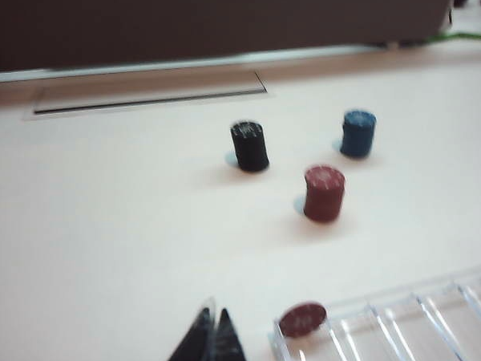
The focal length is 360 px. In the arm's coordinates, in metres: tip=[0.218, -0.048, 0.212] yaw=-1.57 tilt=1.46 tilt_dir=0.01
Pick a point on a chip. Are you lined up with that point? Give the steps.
Chip: pixel (302, 319)
Going straight down, the gripper lands: below the image
Offset right in the image ~ 0.041 m
Offset up in the image ~ 0.108 m
Image right, in the arm's axes = (cos(yaw), sin(yaw)) = (cos(-1.57), sin(-1.57)) = (0.001, -1.000)
Image up, in the arm's axes = (-sin(yaw), cos(yaw)) = (1.000, 0.001)
Move = offset right * image right + offset up * image up = 0.041 * (0.001, -1.000) + 0.108 * (1.000, 0.001) = (0.108, -0.041) m
New position = tip + move = (0.218, -0.048) + (0.108, -0.041) = (0.326, -0.089) m
Length of the move = sqrt(0.108**2 + (-0.041)**2) = 0.116 m
Lined up (within 0.02 m)? 0.116 >= 0.02, so no
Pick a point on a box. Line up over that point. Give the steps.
Box: pixel (434, 318)
Going straight down, the gripper lands: below the image
Offset right in the image ~ 0.153 m
Offset up in the image ~ 0.127 m
Image right, in the arm's axes = (cos(yaw), sin(yaw)) = (cos(-1.57), sin(-1.57)) = (0.001, -1.000)
Image up, in the arm's axes = (-sin(yaw), cos(yaw)) = (1.000, 0.001)
Move = offset right * image right + offset up * image up = 0.153 * (0.001, -1.000) + 0.127 * (1.000, 0.001) = (0.127, -0.153) m
New position = tip + move = (0.218, -0.048) + (0.127, -0.153) = (0.345, -0.201) m
Length of the move = sqrt(0.127**2 + (-0.153)**2) = 0.199 m
Lined up already (within 0.02 m)? 0.199 >= 0.02, so no
